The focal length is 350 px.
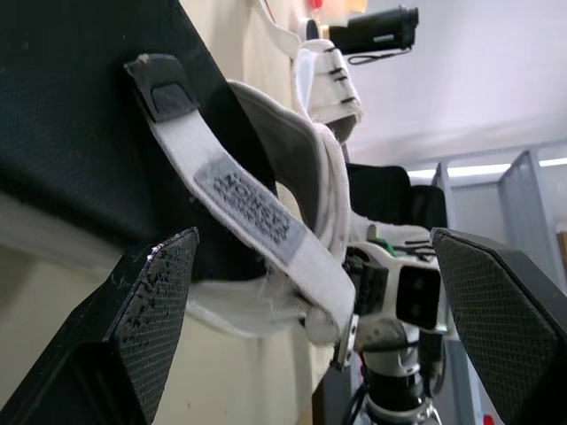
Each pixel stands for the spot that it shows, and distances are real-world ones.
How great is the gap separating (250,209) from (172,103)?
0.129 ft

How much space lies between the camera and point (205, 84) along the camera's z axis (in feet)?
0.442

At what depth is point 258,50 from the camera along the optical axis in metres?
0.301

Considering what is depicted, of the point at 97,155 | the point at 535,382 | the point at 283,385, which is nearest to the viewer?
the point at 535,382

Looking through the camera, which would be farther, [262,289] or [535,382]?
[262,289]

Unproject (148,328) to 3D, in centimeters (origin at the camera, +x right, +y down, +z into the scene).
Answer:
(-2.8, 2.3, 7.0)

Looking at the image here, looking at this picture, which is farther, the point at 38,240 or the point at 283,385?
the point at 283,385

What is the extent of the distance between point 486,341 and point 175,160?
8.9cm

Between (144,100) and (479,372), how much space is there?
107 millimetres

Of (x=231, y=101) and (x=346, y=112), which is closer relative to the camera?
(x=231, y=101)

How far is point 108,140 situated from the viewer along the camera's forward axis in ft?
0.285

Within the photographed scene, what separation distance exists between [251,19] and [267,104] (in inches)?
6.92

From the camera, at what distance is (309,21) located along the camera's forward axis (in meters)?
0.431

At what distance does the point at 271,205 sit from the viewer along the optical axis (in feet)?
0.358

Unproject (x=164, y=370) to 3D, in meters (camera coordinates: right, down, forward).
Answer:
(-0.027, 0.035, 0.078)

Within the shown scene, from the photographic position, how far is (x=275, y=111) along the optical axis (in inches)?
6.10

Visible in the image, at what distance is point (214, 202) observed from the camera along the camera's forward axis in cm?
10.2

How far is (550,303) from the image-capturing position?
0.060 metres

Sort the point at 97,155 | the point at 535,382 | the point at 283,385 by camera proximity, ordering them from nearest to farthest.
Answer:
the point at 535,382 → the point at 97,155 → the point at 283,385

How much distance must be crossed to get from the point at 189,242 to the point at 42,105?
0.147ft

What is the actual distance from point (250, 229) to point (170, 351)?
3.9cm

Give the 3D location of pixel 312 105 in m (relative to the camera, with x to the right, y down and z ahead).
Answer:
(0.031, -0.124, 0.400)

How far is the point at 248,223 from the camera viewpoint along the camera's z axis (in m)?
0.104
